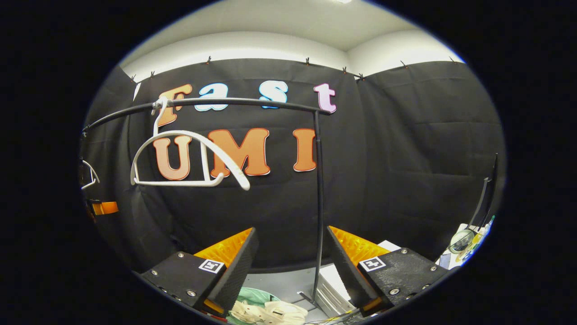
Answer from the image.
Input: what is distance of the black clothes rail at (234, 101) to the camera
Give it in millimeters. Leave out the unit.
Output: 272
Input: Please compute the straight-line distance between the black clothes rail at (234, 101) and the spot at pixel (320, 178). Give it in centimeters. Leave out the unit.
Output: 32.8
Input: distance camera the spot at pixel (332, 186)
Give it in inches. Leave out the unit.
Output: 40.3
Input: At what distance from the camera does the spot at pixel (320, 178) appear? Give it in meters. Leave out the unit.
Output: 0.418
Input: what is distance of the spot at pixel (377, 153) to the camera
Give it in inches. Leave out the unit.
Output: 40.4
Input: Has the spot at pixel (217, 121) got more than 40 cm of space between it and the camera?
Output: Yes
